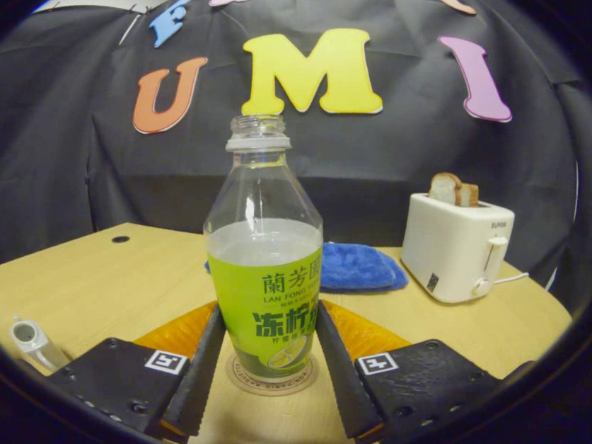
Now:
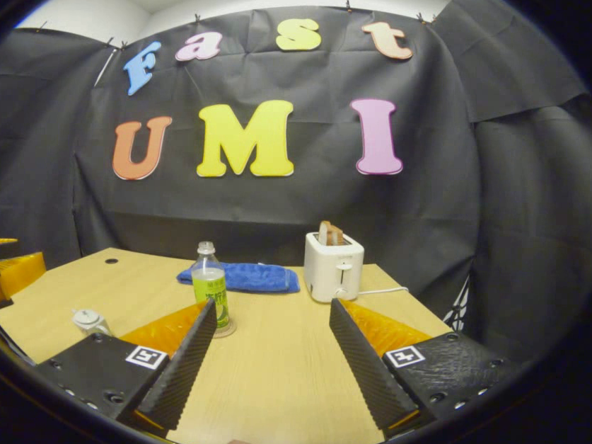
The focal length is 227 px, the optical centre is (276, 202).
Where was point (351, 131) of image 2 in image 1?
[446, 67]
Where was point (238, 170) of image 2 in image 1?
[301, 106]
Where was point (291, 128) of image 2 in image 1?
[371, 57]
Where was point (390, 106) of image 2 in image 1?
[480, 49]
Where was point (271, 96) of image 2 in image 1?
[338, 25]
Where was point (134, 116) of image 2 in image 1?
[161, 65]
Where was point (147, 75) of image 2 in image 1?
[176, 25]
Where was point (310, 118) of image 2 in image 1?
[393, 49]
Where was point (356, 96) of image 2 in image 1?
[441, 34]
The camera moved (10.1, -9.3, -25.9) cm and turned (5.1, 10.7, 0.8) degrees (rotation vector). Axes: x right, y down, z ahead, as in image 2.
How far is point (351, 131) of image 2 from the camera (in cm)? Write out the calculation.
Same point in image 1: (446, 67)
Lens distortion: too large to triangulate
Depth ≈ 73.3 cm
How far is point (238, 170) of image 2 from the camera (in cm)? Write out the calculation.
Same point in image 1: (301, 106)
Lens distortion: too large to triangulate
Depth ≈ 80.6 cm
